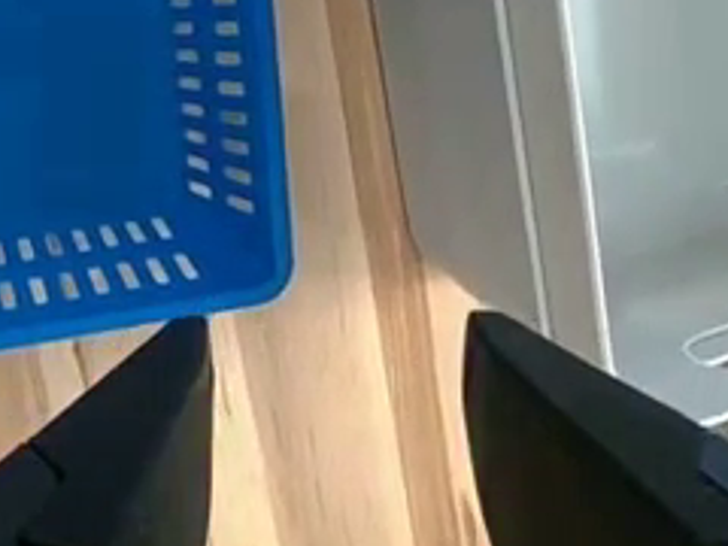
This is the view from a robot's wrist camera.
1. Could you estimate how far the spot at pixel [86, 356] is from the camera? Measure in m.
0.270 m
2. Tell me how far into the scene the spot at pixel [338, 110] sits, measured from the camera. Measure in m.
0.286 m
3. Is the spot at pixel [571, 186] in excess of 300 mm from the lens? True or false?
False
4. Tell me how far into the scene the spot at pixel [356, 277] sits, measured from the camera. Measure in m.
0.300 m
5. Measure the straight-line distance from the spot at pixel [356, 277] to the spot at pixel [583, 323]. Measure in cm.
10.3 cm
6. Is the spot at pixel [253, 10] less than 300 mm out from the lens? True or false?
True
